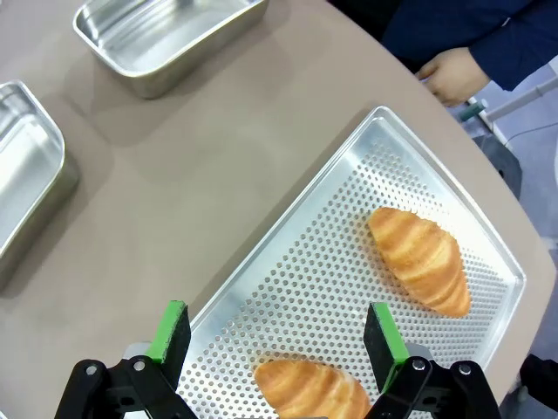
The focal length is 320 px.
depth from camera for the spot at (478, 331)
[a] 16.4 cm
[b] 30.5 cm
[b] 30.5 cm
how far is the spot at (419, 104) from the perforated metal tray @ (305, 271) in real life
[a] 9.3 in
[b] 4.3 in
[a] 9.3 in
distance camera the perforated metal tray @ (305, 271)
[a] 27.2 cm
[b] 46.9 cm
[a] 27.2 cm
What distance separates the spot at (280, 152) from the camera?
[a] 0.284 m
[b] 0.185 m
[a] 0.284 m
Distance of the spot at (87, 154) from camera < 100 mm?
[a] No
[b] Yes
[a] No
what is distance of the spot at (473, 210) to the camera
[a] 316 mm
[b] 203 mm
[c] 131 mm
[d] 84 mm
[a] 316 mm
